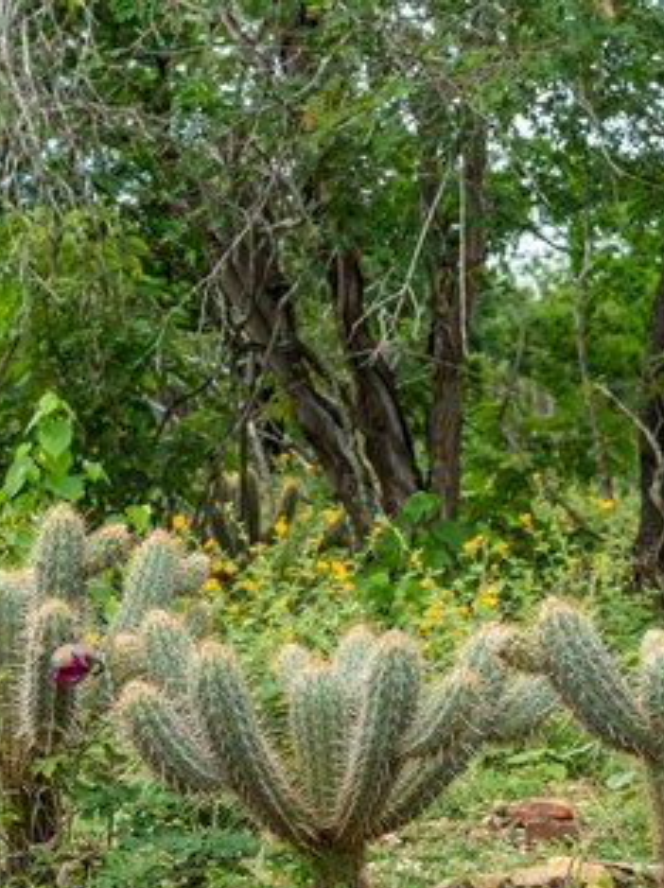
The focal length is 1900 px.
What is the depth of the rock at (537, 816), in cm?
491.0
